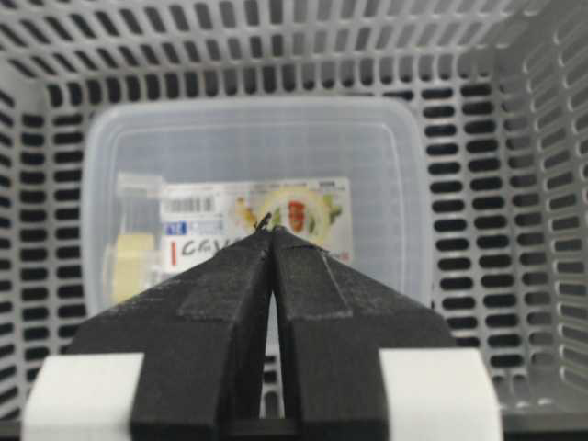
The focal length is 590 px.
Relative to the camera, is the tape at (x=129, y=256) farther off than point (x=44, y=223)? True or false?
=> False.
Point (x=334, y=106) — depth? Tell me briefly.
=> It's roughly 36.3 centimetres from the lens.
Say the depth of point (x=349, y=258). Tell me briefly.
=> Estimated at 35.0 centimetres.
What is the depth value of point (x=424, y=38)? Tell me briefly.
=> Roughly 42.8 centimetres.
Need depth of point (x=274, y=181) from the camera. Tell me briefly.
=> About 35.7 centimetres.
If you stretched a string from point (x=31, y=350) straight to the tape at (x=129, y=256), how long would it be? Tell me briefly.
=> ~16.0 centimetres
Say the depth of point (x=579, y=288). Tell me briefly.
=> It's about 38.4 centimetres away.
